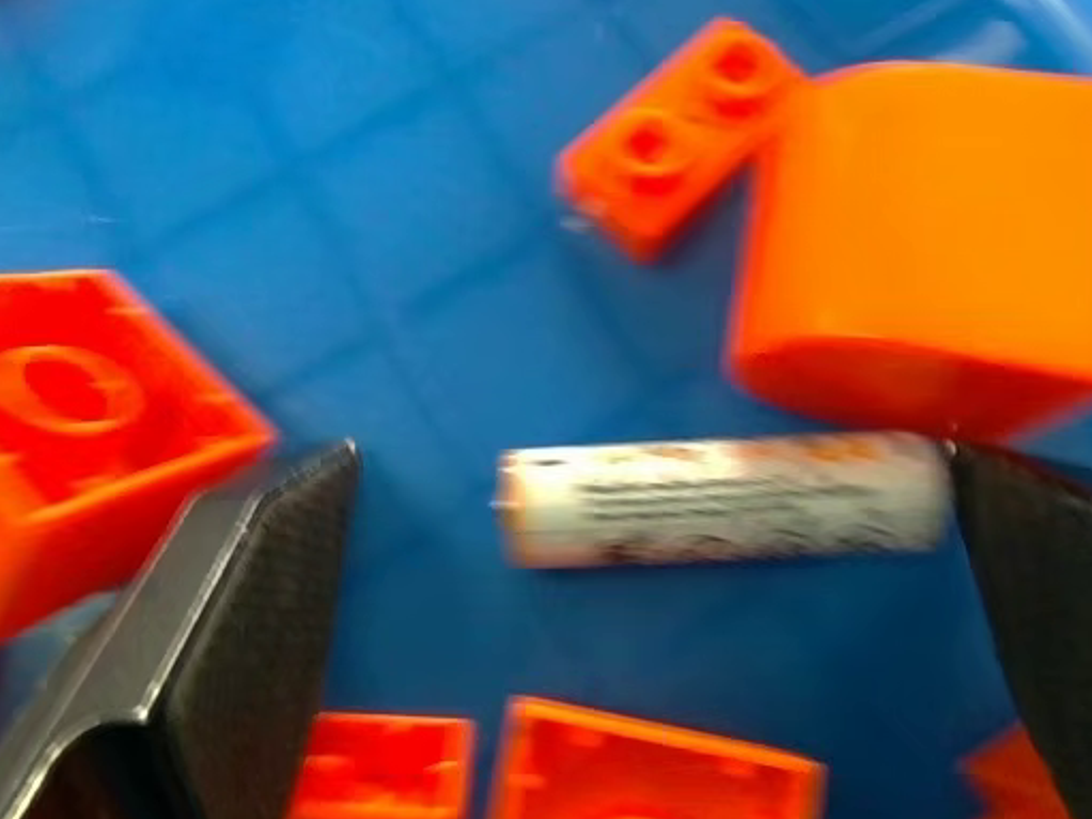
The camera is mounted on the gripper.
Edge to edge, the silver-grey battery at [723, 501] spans 1.4 centimetres.
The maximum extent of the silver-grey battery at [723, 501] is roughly 5.2 centimetres.
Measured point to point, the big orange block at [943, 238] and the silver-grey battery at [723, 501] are 3.6 centimetres apart.
